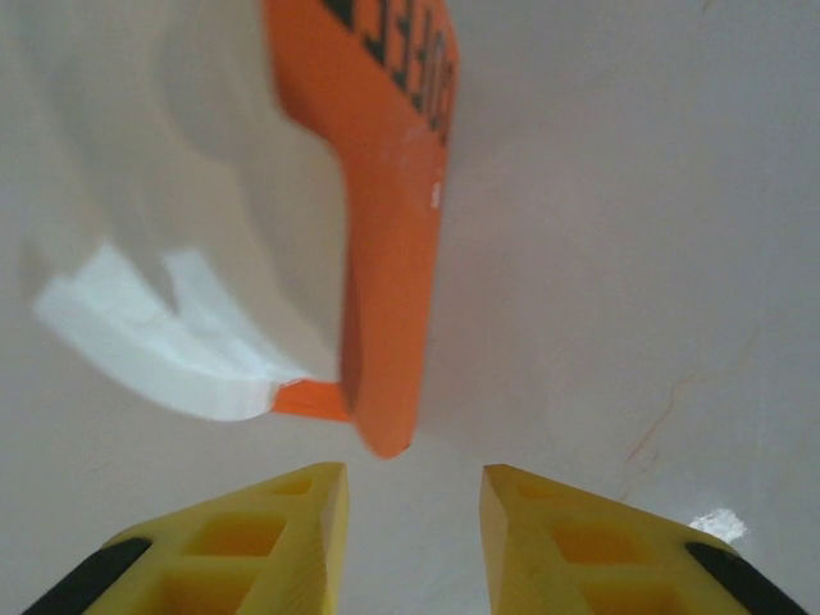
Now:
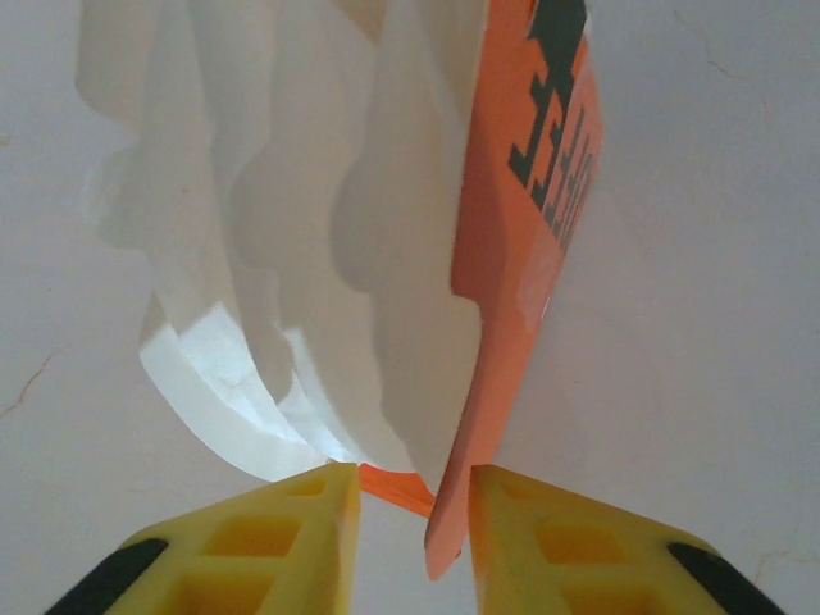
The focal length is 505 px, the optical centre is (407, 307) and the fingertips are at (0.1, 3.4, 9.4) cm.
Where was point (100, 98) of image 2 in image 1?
out of view
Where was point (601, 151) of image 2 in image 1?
[455, 35]
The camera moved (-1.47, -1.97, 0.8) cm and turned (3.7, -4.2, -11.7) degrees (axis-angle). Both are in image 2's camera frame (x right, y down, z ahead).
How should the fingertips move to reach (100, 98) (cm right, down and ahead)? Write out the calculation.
Same point in image 1: out of view, so can't triangulate
Depth by eye ≈ 20.8 cm
Right of the camera ≈ -12.8 cm
Down from the camera ≈ -8.7 cm
From the fingertips = (right, down, depth) − fingertips = (-12.8, -8.7, 20.8) − (0.1, 3.4, 9.4) = (-12.9, -12.1, 11.4) cm
Would closing now pinch that exact spot? no
